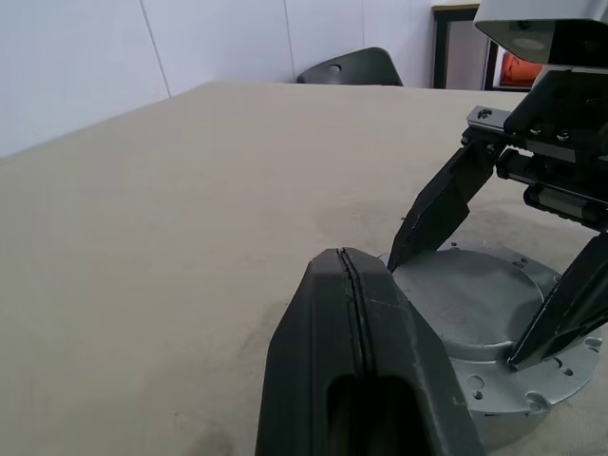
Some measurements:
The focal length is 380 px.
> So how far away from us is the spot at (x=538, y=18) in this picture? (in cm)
Estimated at 11cm.
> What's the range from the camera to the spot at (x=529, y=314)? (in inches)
5in, roughly.
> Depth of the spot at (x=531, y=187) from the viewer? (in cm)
Its depth is about 17cm.
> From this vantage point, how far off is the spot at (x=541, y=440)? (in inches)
Estimated at 5in.
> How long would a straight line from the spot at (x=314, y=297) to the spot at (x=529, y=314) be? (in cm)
Roughly 11cm.
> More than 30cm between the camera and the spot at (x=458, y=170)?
Nope.
